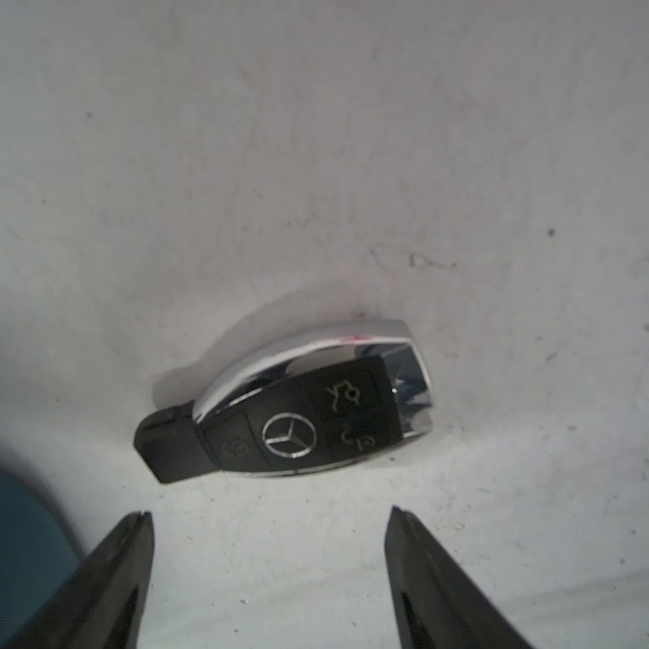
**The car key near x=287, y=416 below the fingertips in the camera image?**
No.

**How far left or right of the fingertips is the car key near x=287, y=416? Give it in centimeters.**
0.3 centimeters to the right.

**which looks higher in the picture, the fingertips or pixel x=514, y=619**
The fingertips are higher in the picture.

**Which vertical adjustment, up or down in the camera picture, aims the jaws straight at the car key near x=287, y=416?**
Move the hand up.

